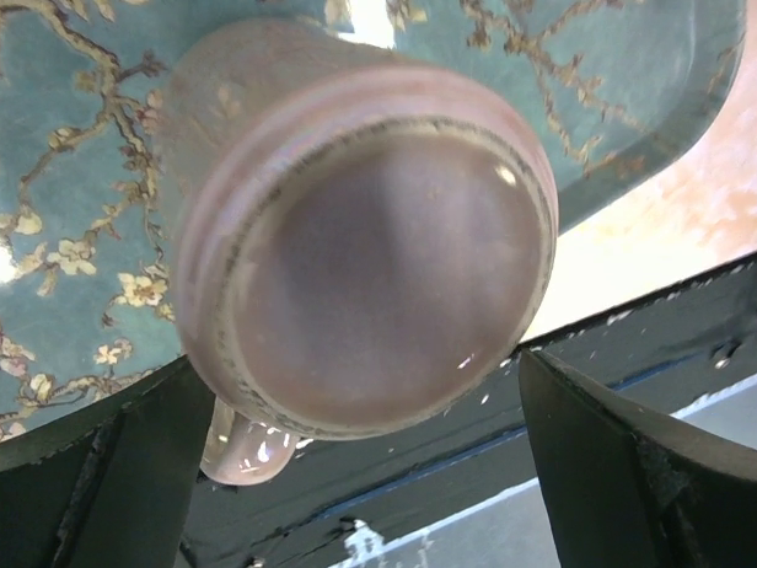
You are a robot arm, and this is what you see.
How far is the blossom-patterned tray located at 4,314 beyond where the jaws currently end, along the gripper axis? Something like 1.5 in.
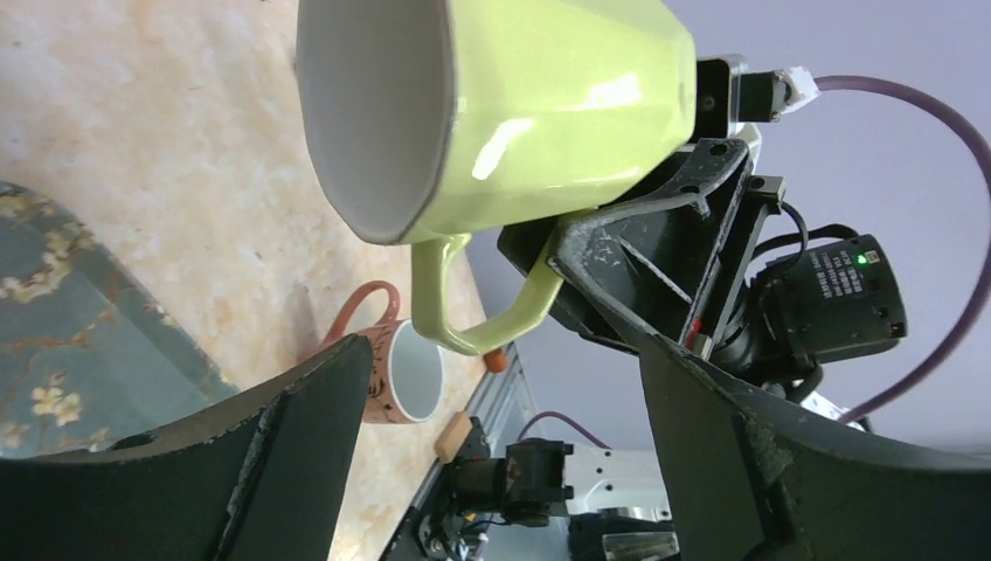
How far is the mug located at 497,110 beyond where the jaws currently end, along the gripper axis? Something like 0.5 in.
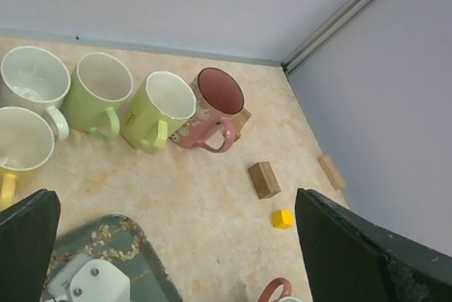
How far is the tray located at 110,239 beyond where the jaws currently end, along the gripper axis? Something like 7.2 in.
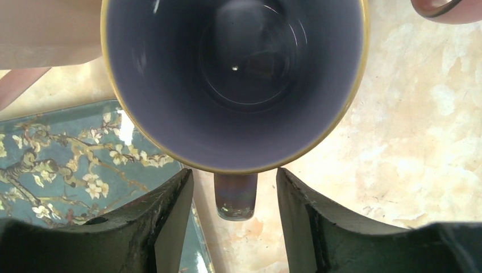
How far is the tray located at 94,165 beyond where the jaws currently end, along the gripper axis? Something like 1.7 in.
